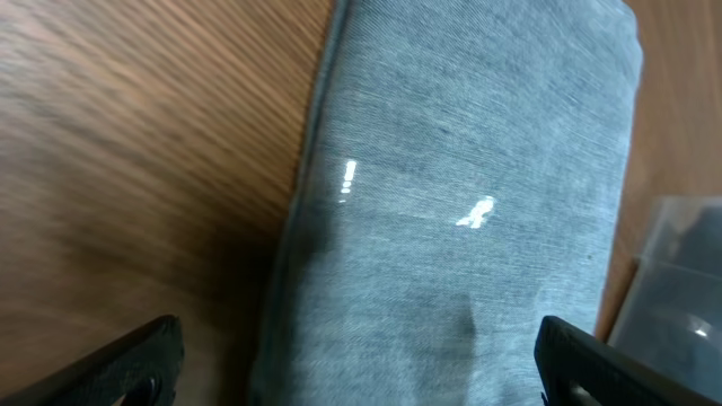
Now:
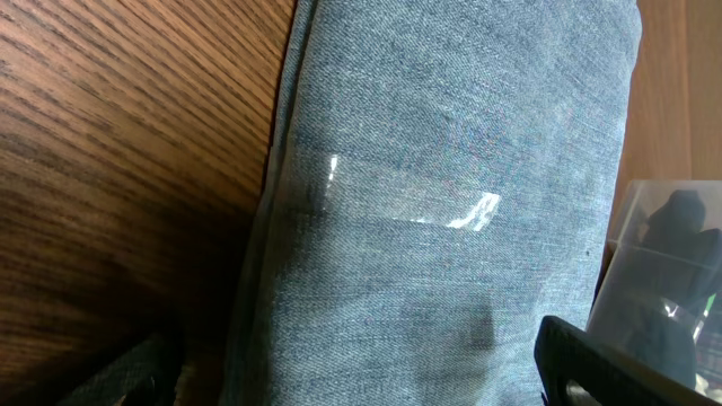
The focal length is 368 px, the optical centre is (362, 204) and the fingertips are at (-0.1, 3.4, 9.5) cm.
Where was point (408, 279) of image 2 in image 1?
[412, 266]
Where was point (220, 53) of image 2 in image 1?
[264, 81]
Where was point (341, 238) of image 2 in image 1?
[354, 226]
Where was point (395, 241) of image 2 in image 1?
[400, 233]
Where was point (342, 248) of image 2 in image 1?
[355, 235]
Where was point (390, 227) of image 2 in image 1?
[396, 220]
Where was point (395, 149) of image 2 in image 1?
[399, 156]
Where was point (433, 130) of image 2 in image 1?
[432, 141]
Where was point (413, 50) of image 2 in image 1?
[415, 77]
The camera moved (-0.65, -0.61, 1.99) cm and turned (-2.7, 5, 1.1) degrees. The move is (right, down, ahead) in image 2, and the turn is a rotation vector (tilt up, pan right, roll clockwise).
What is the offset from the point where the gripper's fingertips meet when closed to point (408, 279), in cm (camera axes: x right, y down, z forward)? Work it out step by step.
Same point in image 1: (412, 266)
Lens distortion: small
Corrected for the turn = (412, 266) rotated by (2.7, -5, -1.1) degrees = (380, 247)
Shift in y = 247 - 279 = -32 px
Pixels from centre = 247 - 204 = 43 px
Depth = (focal length * move down - pixels from centre * move ahead) / shift = (368 * (-0.61) - 43 * 1.99) / (-32) = (-224.48 - 85.57) / (-32) = -310.05 / (-32) = 9.7 cm
Right of the camera = (x - centre x) * depth / focal length = (408 - 362) * 9.7 / 368 = 1.2 cm
Down from the camera = (y - centre y) * depth / focal length = (279 - 204) * 9.7 / 368 = 2.0 cm
From the fingertips = (right, down, depth) - fingertips = (1.2, 2.0, 9.7) - (-0.1, 3.4, 9.5) = (1.3, -1.4, 0.2) cm
Is that point where the fingertips would close? maybe
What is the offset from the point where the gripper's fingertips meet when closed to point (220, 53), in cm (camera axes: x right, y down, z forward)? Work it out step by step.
Same point in image 1: (264, 81)
Lens distortion: small
Corrected for the turn = (264, 81) rotated by (2.7, -5, -1.1) degrees = (224, 60)
Shift in y = 60 - 53 = 7 px, too small to triangulate
Depth: about 9.5 cm
Right of the camera = (x - centre x) * depth / focal length = (220 - 362) * 9.5 / 368 = -3.7 cm
Down from the camera = (y - centre y) * depth / focal length = (53 - 204) * 9.5 / 368 = -3.9 cm
From the fingertips = (right, down, depth) - fingertips = (-3.7, -3.9, 9.5) - (-0.1, 3.4, 9.5) = (-3.6, -7.3, 0.0) cm
Is that point where the fingertips would close? no
